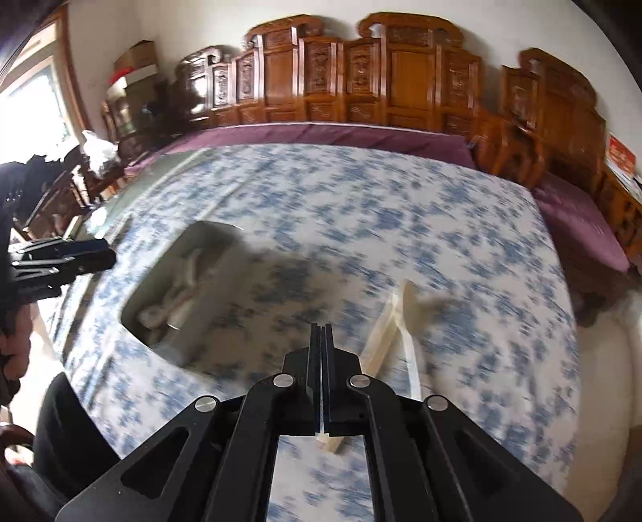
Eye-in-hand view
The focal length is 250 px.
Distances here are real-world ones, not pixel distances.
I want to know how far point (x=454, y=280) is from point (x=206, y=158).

approx 77.4 centimeters

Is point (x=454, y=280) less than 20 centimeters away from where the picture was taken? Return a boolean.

False

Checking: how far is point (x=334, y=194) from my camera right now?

It's roughly 46.5 centimeters from the lens.

